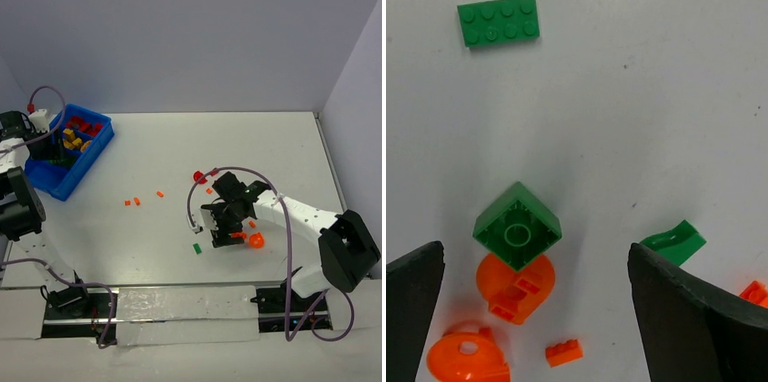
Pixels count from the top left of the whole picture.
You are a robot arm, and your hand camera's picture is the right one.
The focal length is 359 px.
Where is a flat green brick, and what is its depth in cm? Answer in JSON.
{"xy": [498, 20], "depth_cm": 14.6}
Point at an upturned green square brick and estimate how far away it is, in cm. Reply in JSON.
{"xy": [517, 225], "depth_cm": 17.3}
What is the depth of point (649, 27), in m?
0.157
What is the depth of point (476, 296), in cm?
22.0
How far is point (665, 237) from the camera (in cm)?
20.3
